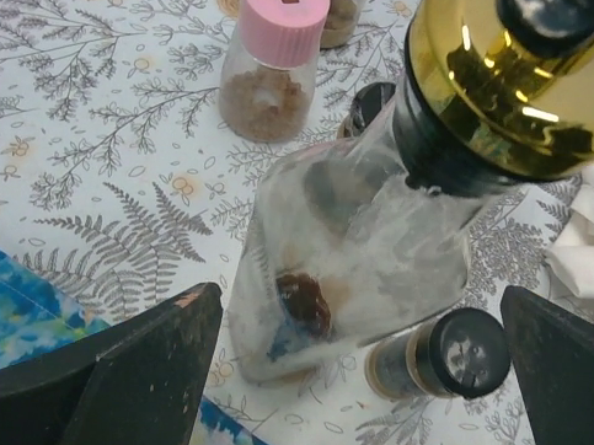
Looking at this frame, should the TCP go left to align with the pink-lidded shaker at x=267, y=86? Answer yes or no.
Yes
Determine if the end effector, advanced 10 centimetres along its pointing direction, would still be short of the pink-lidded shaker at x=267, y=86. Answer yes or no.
Yes
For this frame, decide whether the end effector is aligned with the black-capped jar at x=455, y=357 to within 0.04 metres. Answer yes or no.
No
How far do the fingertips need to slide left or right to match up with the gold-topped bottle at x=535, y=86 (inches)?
0.9 inches to the right.
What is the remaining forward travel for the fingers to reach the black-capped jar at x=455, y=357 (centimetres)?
That'd be 1.6 centimetres.
